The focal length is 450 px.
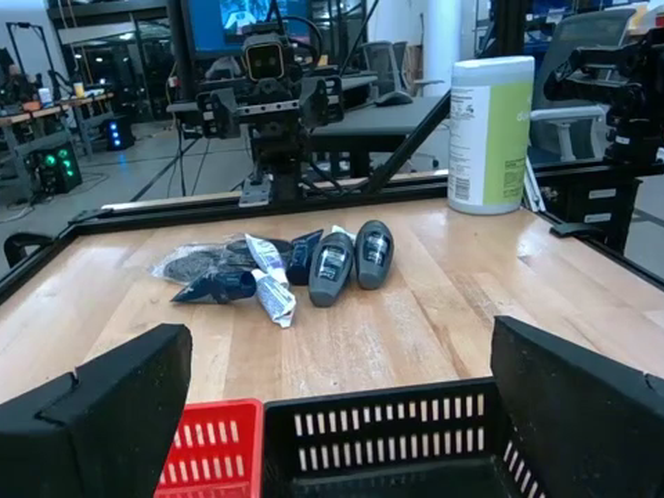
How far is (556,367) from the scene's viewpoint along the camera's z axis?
0.08m

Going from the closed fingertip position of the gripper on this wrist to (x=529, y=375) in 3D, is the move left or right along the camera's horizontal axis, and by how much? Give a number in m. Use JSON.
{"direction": "right", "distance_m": 0.038}

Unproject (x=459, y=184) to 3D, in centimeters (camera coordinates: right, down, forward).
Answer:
(18.9, -9.6, 68.4)

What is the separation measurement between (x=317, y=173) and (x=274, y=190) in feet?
0.36

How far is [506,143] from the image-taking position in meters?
0.64

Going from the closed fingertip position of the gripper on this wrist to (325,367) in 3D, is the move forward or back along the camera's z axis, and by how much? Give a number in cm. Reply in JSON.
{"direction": "forward", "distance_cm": 26.8}

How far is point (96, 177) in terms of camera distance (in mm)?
4760

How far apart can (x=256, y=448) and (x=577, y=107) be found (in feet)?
6.30

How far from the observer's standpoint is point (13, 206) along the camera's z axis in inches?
162.10

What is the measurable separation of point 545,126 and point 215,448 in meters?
1.91

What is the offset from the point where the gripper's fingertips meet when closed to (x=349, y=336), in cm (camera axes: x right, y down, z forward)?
(1.3, 6.1, 30.7)

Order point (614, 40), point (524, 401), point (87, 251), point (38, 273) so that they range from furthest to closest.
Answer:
1. point (614, 40)
2. point (87, 251)
3. point (38, 273)
4. point (524, 401)

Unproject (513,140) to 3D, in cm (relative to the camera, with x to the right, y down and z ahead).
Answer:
(25.0, -15.0, 64.0)

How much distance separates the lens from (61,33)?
4567mm

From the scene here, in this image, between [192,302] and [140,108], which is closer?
[192,302]

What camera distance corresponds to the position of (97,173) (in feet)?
15.94

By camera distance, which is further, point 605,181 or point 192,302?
point 605,181

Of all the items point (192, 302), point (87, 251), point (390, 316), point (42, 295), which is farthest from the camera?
point (87, 251)

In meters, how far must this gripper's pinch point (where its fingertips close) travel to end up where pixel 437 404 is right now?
0.19

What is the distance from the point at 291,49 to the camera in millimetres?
570

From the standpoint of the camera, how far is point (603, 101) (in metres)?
0.78

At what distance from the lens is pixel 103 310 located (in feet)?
1.61

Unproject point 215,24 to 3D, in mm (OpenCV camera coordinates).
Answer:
(-321, -617, 1208)

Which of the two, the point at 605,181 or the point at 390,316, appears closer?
the point at 390,316

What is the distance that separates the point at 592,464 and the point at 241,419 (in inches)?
8.64

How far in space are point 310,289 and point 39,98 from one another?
16.971 ft

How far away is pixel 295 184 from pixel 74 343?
0.43m
